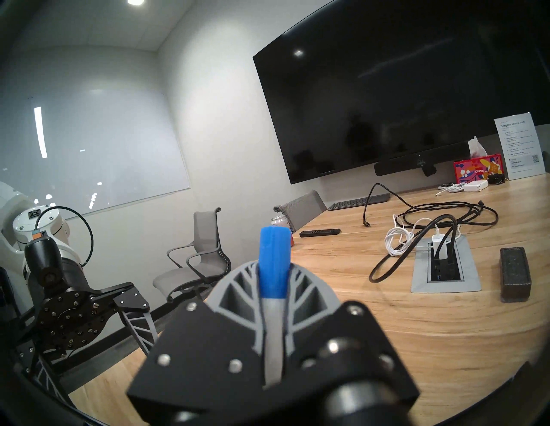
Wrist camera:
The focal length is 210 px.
Give me the difference in range between the point at (102, 58) and the point at (458, 211), the first being farther. (in centimeters) No need to be exact.
Answer:
Depth difference is 115cm.
The point at (434, 211) is it farther from camera than the point at (160, 43)?
Answer:
No
What is the true 3D distance from the point at (433, 296) to the point at (434, 211) in centimeters? No need to be exact.
Answer:
roughly 49cm
From the camera, how far is the point at (433, 296) in centimeters? No need to be exact.
Answer:
About 30cm from the camera.
I'd like the distance from the camera to the point at (141, 308). (in centimeters) No need to be exact.
Answer:
Depth: 18cm.
Distance from the point at (160, 43) to the point at (141, 308) in centimeters? No need to be exact.
Answer:
It comes to 306cm.
